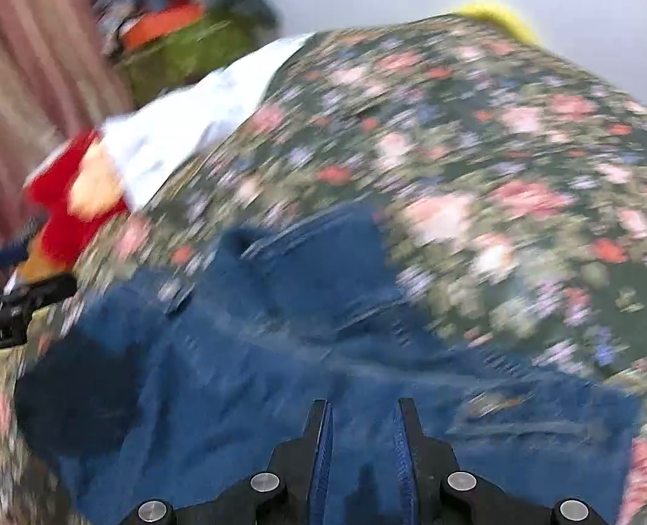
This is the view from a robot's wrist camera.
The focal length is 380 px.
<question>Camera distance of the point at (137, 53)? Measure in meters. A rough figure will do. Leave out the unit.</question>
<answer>1.23</answer>
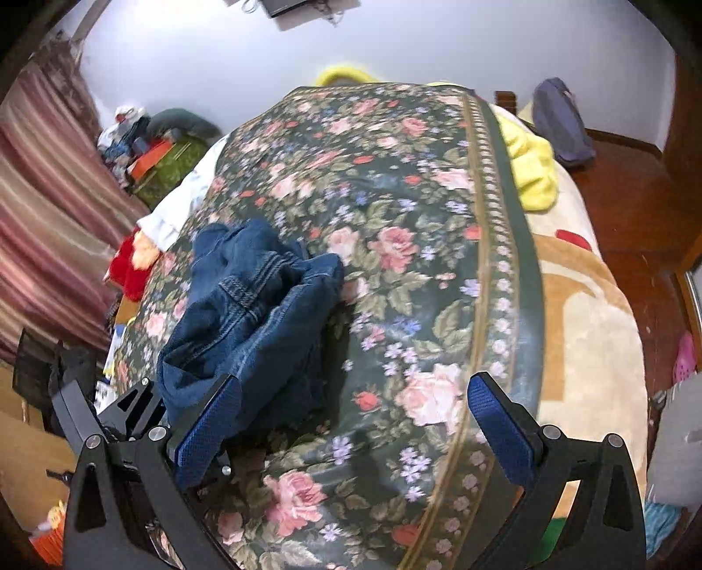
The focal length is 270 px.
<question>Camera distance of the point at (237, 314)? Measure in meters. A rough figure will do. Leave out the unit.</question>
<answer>0.21</answer>
